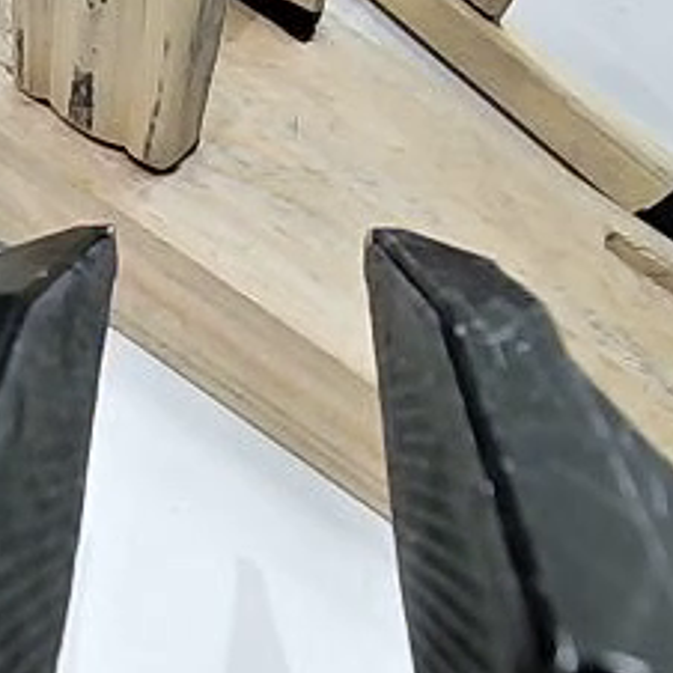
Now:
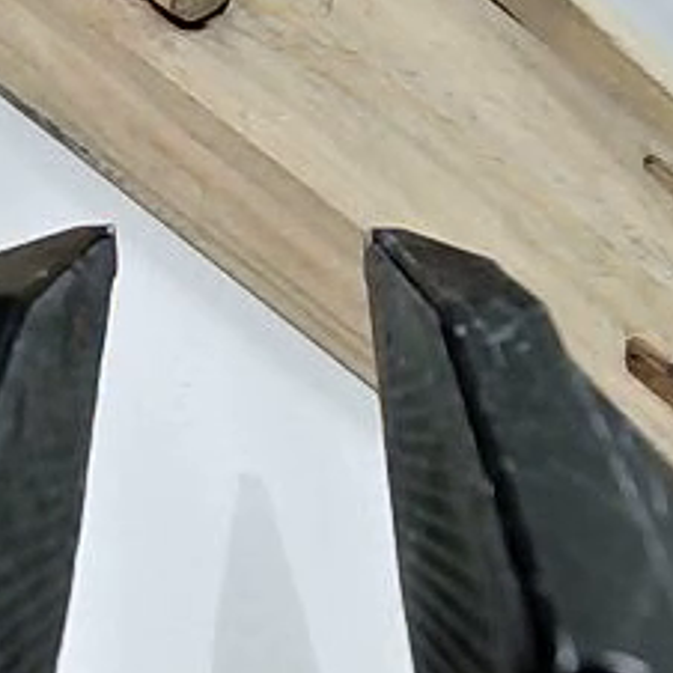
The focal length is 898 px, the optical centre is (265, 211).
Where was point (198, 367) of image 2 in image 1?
[187, 492]
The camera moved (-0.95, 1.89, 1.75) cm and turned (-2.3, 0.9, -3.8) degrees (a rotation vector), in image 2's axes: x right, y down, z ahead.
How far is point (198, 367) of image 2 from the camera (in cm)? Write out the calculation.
In image 1: (187, 492)
Lens distortion: small
Without the rotation = (187, 492) rotated by (2.3, -0.9, 3.8) degrees = (157, 447)
Parallax in y = 447 − 367 = 80 px
Pixels from centre = 447 − 211 = 236 px
Depth = (focal length × move down − pixels from centre × move ahead) ÷ parallax = (898 × 1.89 − 236 × 1.75) ÷ 80 = (1697.22 − 413) ÷ 80 = 1284.22 ÷ 80 = 16.1 cm
